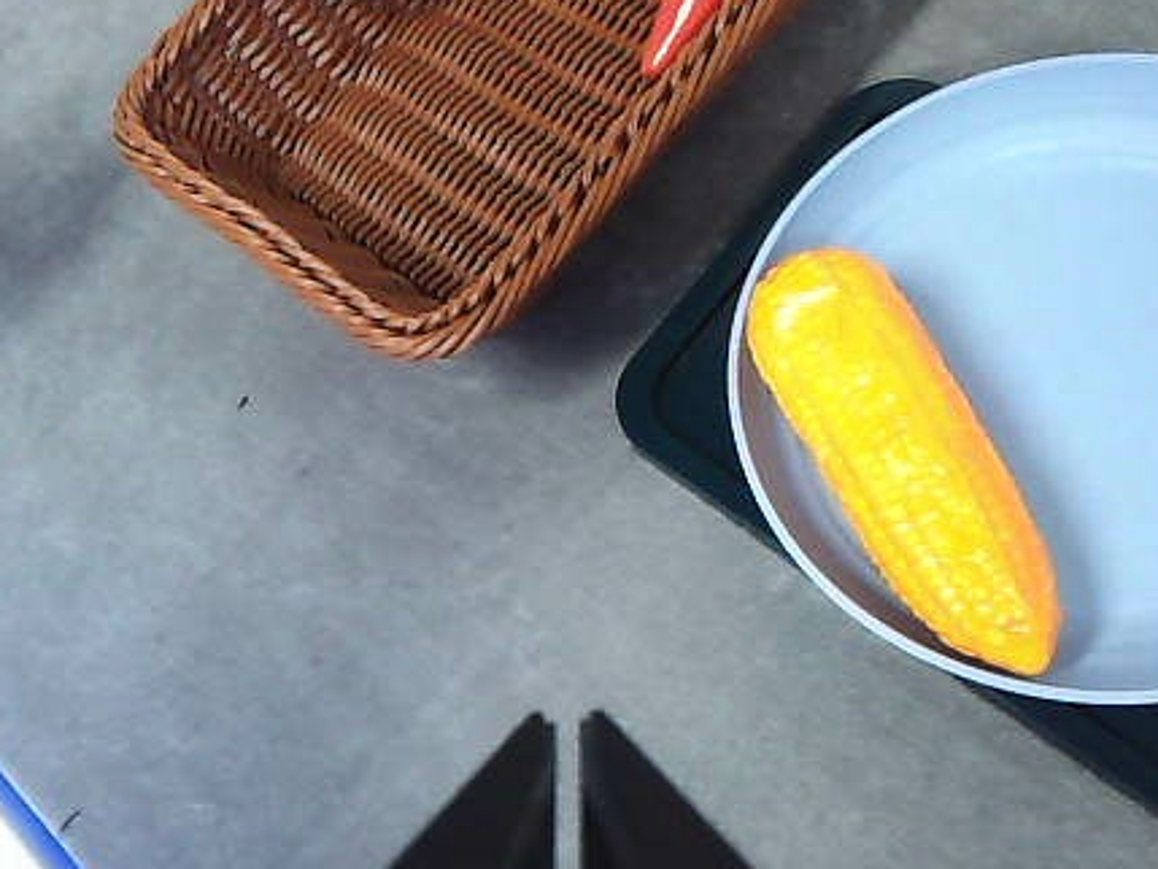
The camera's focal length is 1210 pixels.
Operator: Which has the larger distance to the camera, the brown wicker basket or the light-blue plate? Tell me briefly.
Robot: Probably the brown wicker basket.
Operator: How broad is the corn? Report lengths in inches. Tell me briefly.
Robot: Around 1.6 in across.
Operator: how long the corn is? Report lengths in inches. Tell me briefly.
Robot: Around 5.2 in, longest side.
